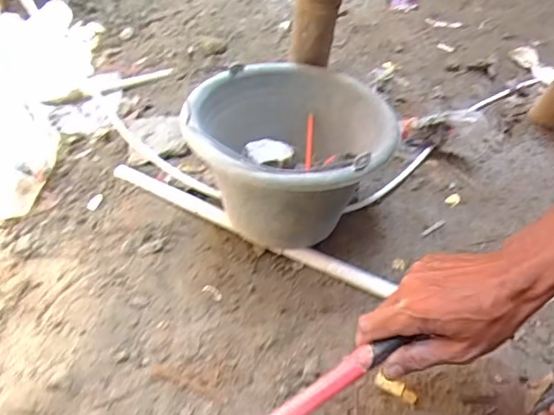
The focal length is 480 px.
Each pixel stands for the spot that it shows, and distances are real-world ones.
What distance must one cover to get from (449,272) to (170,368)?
1.071ft

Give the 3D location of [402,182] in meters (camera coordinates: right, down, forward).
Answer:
(0.192, -0.038, 0.735)

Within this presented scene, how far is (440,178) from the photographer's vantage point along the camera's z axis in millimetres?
743

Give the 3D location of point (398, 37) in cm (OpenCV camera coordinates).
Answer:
(26.0, -36.2, 102.3)

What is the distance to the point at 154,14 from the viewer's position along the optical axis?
1.054 meters

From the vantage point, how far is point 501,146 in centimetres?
80.0

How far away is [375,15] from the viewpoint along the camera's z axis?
1.084 m

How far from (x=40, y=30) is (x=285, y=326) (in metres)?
0.801

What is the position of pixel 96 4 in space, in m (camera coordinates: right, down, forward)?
(-0.401, -0.450, 1.061)

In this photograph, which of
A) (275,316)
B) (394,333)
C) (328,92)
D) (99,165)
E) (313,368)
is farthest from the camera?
(99,165)

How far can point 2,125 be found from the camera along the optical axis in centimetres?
78.9

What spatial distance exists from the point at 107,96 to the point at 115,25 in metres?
0.258

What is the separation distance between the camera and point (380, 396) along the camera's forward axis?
0.505 m

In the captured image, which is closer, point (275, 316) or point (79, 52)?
point (275, 316)

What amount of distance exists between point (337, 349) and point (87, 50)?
79.2cm

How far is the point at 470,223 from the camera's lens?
687 mm

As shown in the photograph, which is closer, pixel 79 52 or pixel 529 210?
pixel 529 210

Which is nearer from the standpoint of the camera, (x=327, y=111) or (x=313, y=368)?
(x=313, y=368)

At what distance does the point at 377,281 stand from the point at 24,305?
1.460 feet

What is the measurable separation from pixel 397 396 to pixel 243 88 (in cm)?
42.6

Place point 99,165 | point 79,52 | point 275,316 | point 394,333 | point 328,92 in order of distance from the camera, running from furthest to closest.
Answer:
point 79,52 > point 99,165 > point 328,92 > point 275,316 > point 394,333

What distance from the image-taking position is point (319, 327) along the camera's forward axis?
0.579 meters

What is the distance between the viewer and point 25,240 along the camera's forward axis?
66.4 cm
